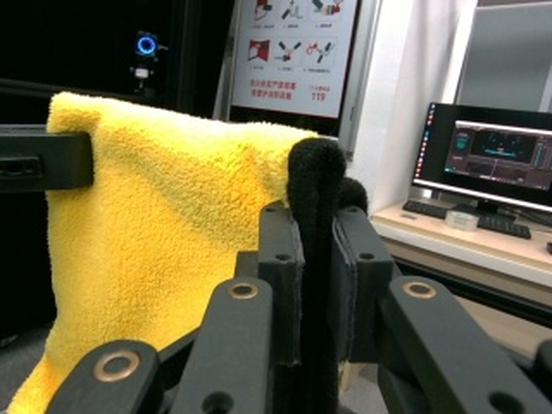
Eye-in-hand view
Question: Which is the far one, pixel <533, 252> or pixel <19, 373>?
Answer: My answer is pixel <19, 373>.

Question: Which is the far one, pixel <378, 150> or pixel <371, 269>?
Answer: My answer is pixel <378, 150>.

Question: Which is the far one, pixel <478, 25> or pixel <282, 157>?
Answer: My answer is pixel <478, 25>.

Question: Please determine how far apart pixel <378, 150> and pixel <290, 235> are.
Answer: 1.265 meters or so.

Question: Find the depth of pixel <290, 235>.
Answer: I'd estimate 0.087 meters.

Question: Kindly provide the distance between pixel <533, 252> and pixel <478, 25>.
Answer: Around 1.068 meters.

